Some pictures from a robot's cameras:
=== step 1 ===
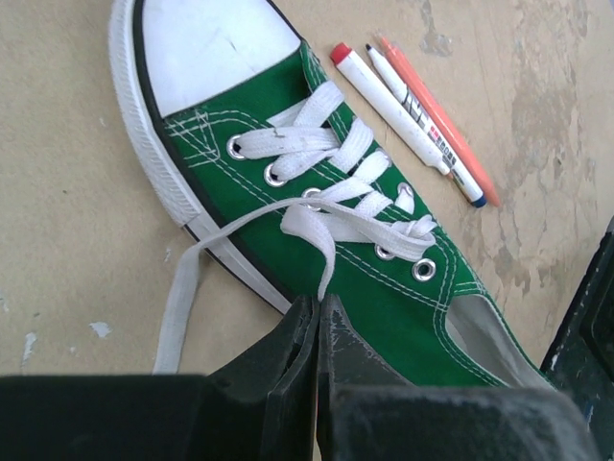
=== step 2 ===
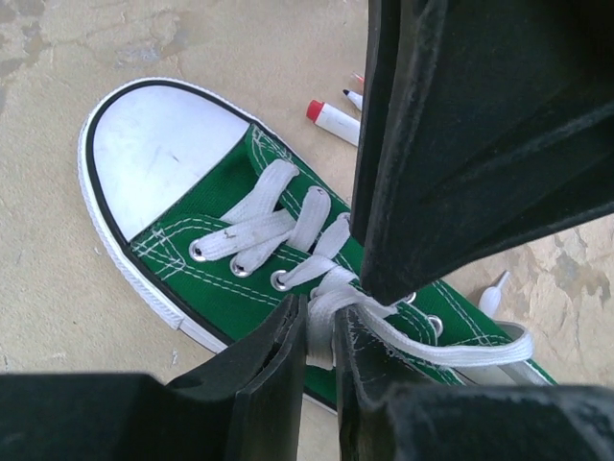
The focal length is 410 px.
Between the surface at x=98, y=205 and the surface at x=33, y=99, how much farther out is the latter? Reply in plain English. Taking the surface at x=98, y=205 as the reference, the surface at x=33, y=99 is farther away by 1.3 inches.
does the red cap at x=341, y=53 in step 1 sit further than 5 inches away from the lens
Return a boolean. True
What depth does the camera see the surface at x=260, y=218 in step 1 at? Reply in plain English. The surface at x=260, y=218 in step 1 sits 6.4 inches from the camera.
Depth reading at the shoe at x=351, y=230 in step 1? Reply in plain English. The camera sees the shoe at x=351, y=230 in step 1 at a depth of 6.2 inches.
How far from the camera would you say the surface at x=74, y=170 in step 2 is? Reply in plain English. The depth of the surface at x=74, y=170 in step 2 is 7.8 inches.
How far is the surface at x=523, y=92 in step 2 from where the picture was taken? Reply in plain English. From the lens, the surface at x=523, y=92 in step 2 is about 3.1 inches away.
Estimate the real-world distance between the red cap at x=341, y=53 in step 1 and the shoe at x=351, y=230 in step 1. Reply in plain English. The estimated distance from the shoe at x=351, y=230 in step 1 to the red cap at x=341, y=53 in step 1 is 4.8 inches.
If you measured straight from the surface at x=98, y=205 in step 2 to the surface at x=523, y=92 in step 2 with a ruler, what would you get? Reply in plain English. The actual distance between the surface at x=98, y=205 in step 2 and the surface at x=523, y=92 in step 2 is close to 6.1 inches.
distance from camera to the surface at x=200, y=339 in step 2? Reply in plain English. The surface at x=200, y=339 in step 2 appears at a camera distance of 6.9 inches.
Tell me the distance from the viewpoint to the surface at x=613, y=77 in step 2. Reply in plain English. In camera coordinates, the surface at x=613, y=77 in step 2 has a depth of 2.8 inches.
